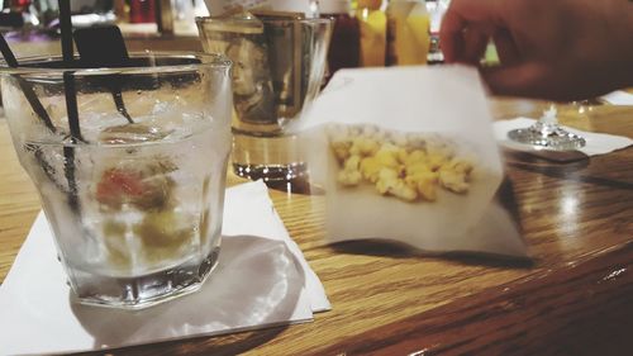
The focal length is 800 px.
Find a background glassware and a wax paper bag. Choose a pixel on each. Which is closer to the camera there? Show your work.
Background glassware: pixel (269, 86), depth ≈ 58.6 cm
Wax paper bag: pixel (408, 160), depth ≈ 49.5 cm
Compare the depths: 49.5 < 58.6
Answer: wax paper bag
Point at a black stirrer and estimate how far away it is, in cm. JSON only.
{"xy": [104, 56], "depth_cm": 38.7}
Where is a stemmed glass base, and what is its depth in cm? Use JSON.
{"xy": [547, 134], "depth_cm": 66.9}
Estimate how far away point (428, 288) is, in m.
0.403
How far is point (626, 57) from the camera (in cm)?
48.3
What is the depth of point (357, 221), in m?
0.457
